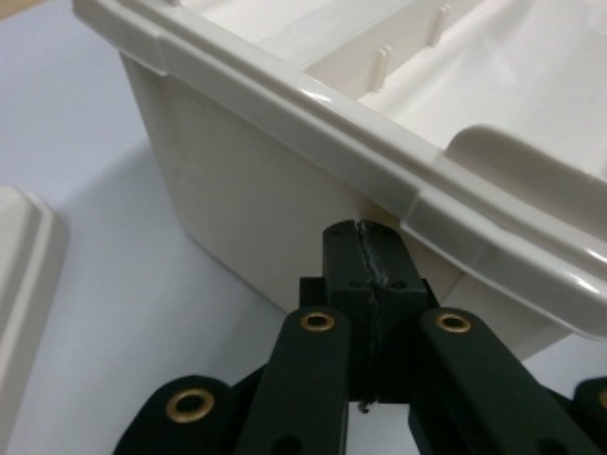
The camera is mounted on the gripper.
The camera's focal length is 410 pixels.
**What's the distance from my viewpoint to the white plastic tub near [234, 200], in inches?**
6.4 in.

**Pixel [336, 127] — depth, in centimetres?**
8.7 cm.

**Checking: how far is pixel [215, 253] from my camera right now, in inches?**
8.1 in.

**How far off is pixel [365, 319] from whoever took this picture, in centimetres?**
7.6 cm.

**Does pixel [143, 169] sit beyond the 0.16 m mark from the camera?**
Yes.

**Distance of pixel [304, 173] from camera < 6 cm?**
No.

